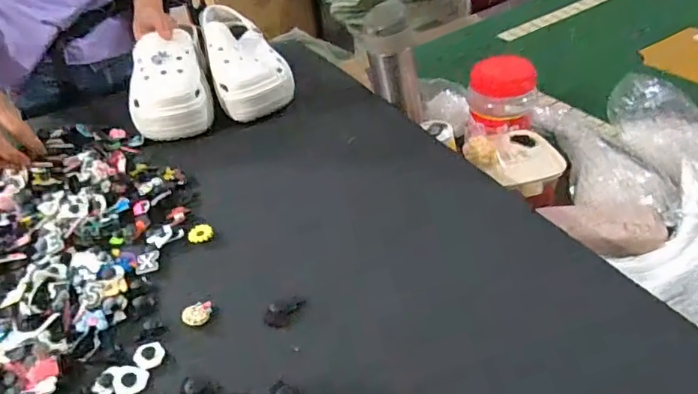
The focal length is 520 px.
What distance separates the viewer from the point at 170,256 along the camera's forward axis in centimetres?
52.8

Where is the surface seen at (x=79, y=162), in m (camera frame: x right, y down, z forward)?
(-0.346, -0.044, 0.674)

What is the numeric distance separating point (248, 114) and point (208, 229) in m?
0.22

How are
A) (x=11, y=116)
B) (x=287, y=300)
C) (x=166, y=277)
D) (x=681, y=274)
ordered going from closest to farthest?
(x=287, y=300) → (x=166, y=277) → (x=681, y=274) → (x=11, y=116)

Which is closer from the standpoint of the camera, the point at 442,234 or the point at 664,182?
the point at 442,234

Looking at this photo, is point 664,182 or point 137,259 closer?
point 137,259

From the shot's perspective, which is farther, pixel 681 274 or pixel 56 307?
pixel 681 274

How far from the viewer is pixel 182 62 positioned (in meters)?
0.72

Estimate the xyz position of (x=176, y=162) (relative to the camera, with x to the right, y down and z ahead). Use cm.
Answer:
(-22.0, -4.4, 66.8)

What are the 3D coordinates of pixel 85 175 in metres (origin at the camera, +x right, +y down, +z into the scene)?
(-0.318, -0.026, 0.632)

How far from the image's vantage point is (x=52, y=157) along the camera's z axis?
2.258 feet

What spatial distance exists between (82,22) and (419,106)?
52.4 cm

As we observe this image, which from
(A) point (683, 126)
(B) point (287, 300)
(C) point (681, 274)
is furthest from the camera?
(A) point (683, 126)

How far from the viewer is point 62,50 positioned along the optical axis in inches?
31.07

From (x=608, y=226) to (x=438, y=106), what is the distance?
13.12 inches

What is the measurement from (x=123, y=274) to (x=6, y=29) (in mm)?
499

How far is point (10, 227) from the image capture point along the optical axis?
0.57 meters

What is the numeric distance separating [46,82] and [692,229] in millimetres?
907

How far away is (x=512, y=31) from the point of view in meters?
1.18

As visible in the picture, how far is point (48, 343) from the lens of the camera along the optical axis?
1.422 ft

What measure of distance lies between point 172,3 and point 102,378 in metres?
0.66

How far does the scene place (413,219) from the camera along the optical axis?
53.2cm

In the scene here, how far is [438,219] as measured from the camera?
530 millimetres
